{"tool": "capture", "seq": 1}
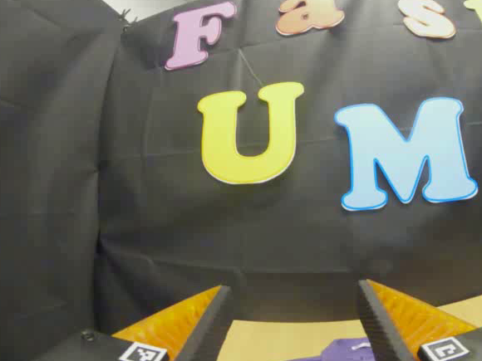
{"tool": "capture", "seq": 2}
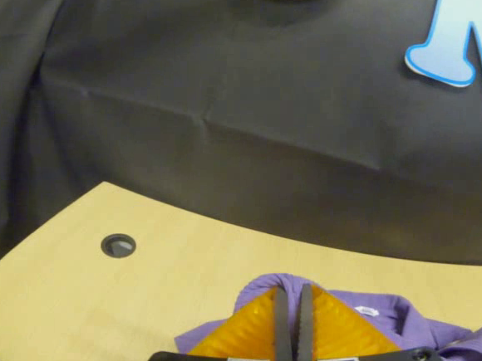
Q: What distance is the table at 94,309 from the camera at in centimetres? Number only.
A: 26.3
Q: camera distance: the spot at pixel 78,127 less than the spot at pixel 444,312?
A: no
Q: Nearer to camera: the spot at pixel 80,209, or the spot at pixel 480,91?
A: spot at pixel 480,91
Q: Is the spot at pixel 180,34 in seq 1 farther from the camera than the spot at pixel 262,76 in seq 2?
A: yes
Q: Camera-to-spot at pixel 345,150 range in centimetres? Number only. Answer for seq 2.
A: 39.3
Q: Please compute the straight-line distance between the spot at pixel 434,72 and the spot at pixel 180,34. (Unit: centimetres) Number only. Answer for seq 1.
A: 107.1
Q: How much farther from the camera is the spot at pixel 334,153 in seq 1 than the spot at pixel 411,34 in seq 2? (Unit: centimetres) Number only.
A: 41.9
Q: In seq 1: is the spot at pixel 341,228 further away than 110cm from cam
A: no
